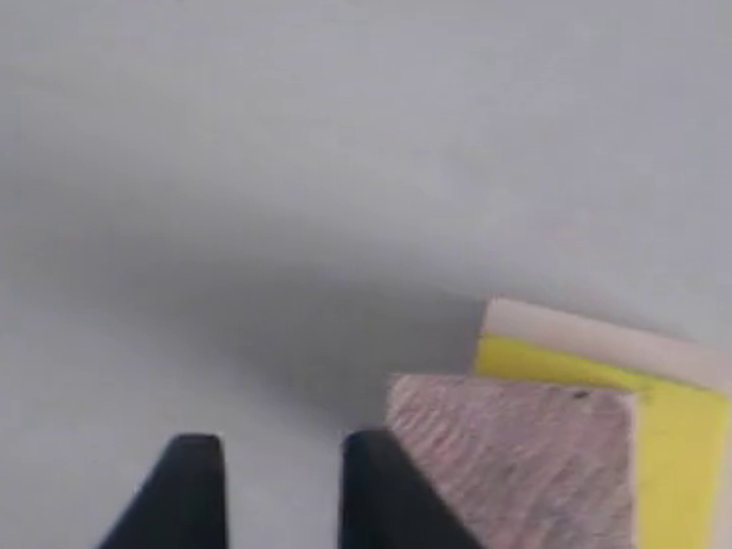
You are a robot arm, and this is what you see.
**Now find how far the spot at pixel x=488, y=459 is from the spot at pixel x=32, y=72. [cm] Format: JSON**
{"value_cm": 36.1}

**What's the camera depth reading for the spot at pixel x=58, y=145 (cm)? Format: JSON**
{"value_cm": 46.7}

**What's the range from the camera to the spot at pixel x=604, y=287 (cm)? Format: JSON**
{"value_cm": 39.2}

**What's the depth of the spot at pixel x=245, y=135 in this frame (cm)? Format: JSON**
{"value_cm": 44.0}

**How far does the camera sit from the spot at pixel x=32, y=72 (cm)? Format: JSON**
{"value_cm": 47.5}

**Which one is closer to the lens, the spot at pixel x=488, y=459 or the spot at pixel x=334, y=273, in this image? Format: JSON**
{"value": "spot at pixel x=488, y=459"}

